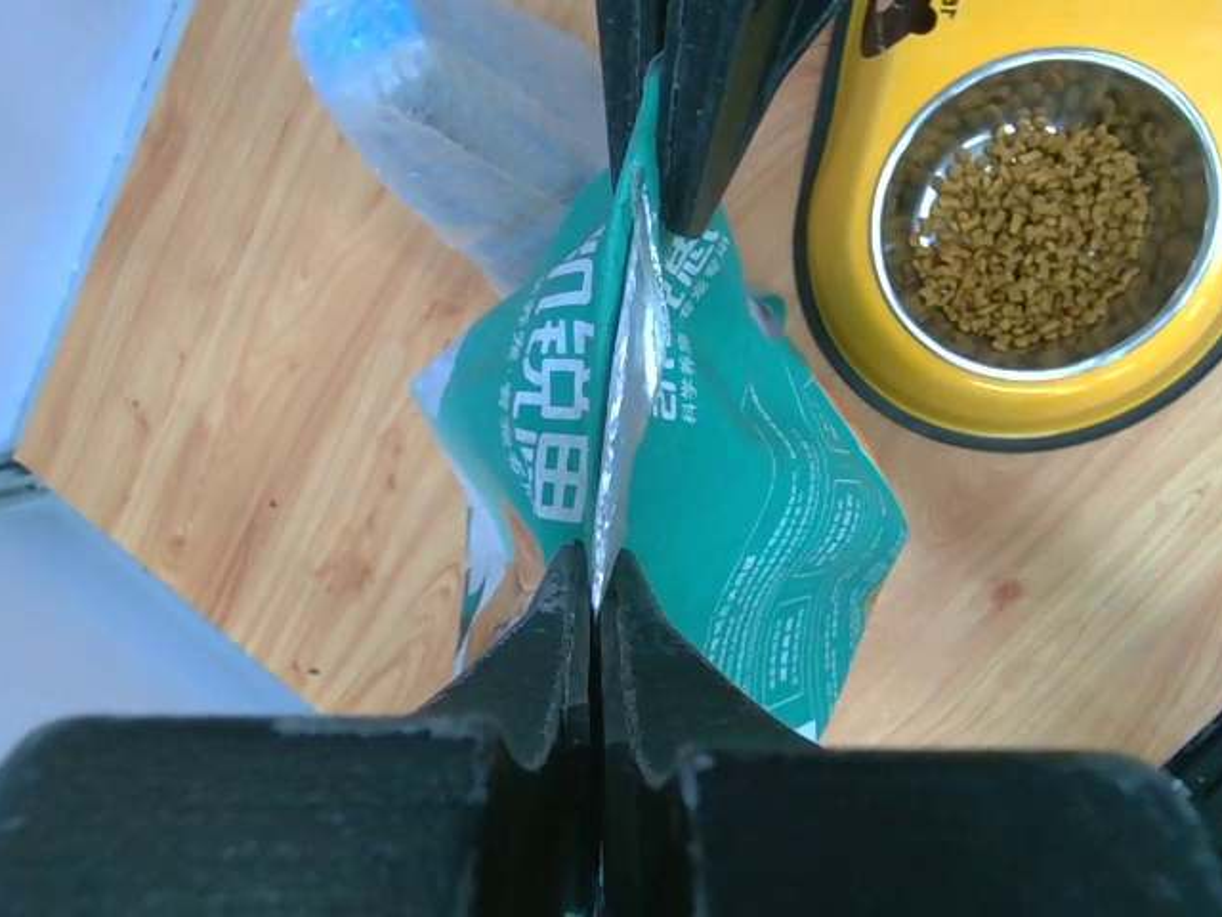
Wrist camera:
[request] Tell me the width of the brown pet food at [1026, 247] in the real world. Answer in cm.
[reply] Close to 9.6 cm.
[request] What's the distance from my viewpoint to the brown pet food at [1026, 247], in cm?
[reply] About 38.2 cm from the camera.
